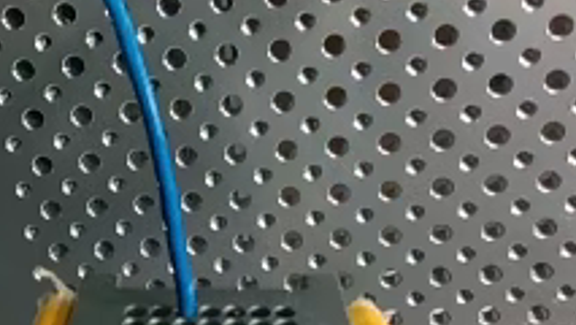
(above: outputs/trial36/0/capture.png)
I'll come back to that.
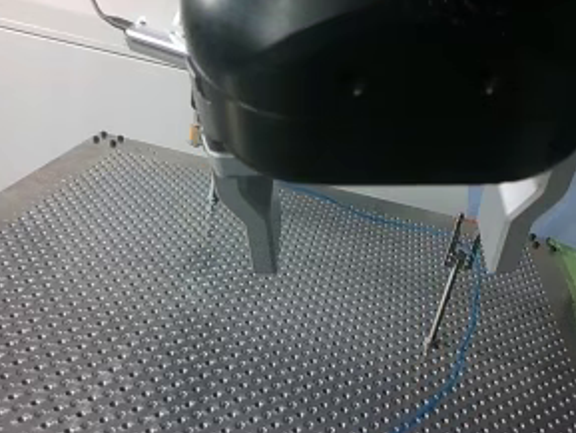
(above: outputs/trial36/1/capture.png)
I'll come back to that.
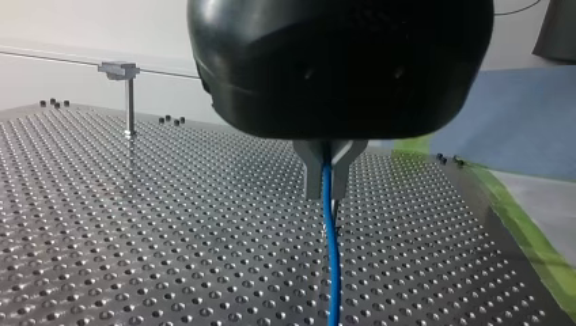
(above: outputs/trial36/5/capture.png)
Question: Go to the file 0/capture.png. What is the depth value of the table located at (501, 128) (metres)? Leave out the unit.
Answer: 0.327

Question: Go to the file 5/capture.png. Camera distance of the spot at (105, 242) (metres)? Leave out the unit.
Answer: 0.353

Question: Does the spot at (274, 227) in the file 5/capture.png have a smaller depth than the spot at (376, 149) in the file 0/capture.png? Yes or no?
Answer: No

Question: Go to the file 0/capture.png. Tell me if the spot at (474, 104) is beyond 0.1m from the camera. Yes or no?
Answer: Yes

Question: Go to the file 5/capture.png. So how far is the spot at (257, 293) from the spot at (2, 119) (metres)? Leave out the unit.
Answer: 0.602

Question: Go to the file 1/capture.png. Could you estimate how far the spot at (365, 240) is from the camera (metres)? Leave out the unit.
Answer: 0.904

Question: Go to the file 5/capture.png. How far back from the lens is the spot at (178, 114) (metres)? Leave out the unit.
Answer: 1.284

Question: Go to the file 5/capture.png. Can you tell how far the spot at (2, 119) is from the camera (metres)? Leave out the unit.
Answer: 0.672

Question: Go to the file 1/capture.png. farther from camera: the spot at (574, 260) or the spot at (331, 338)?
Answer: spot at (574, 260)

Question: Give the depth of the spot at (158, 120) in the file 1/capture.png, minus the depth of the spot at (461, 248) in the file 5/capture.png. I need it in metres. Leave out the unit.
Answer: 1.141

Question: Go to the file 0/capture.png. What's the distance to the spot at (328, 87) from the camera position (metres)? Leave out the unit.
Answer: 0.315

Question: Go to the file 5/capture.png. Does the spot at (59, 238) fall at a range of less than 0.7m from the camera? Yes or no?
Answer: Yes

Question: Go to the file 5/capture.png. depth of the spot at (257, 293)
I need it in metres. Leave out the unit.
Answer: 0.312

